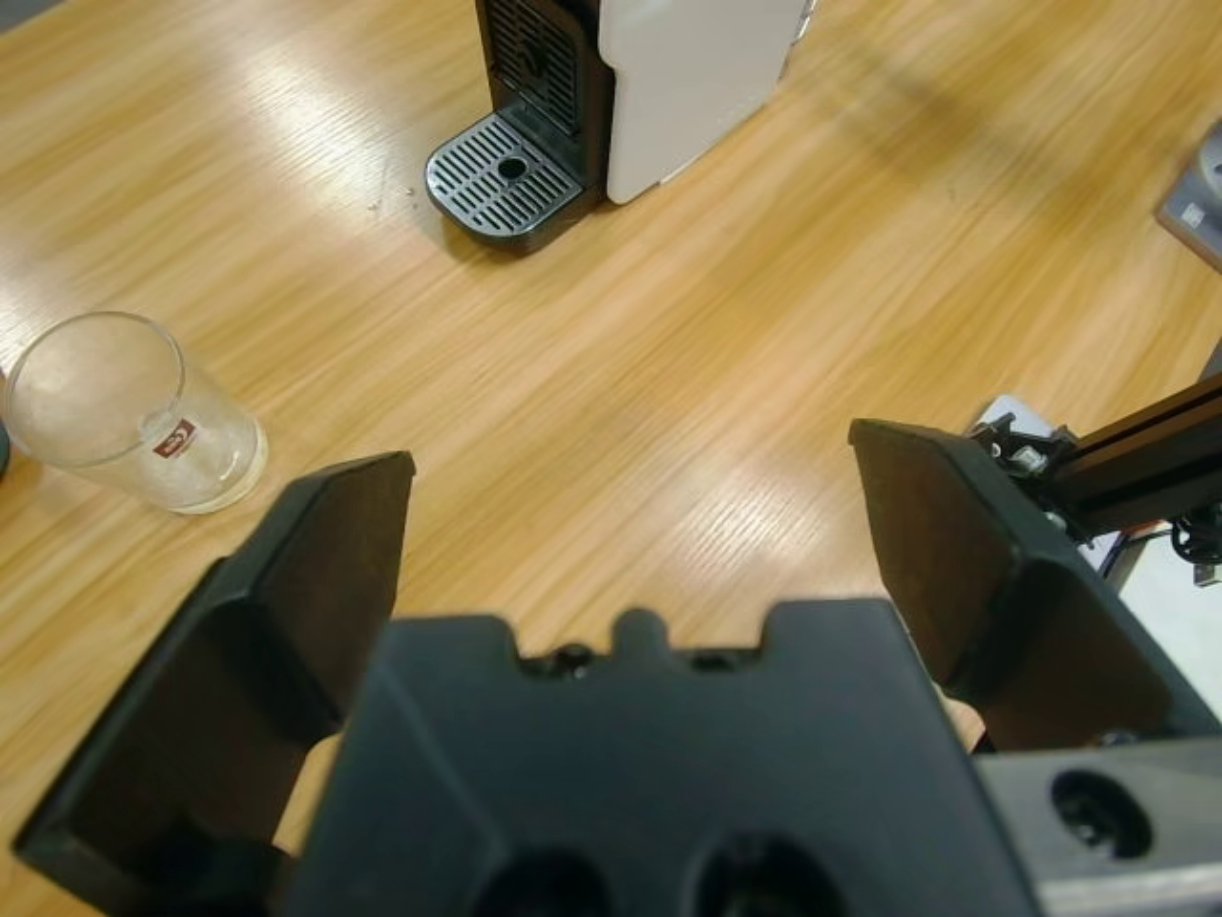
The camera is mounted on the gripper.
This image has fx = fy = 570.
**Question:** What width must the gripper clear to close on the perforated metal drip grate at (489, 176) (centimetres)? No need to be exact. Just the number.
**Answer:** 8

